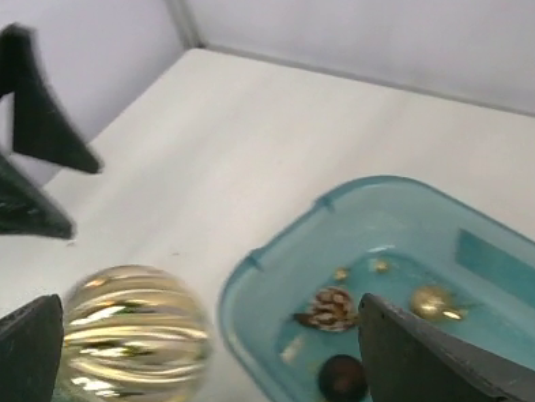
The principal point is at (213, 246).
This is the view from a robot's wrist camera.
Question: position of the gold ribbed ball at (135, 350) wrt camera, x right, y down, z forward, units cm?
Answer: (-3.3, 4.4, 22.4)

